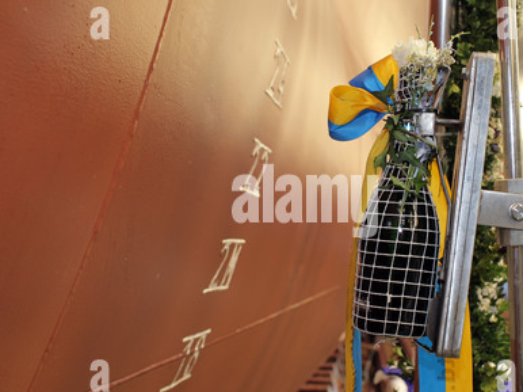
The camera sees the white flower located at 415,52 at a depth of 38 inches.
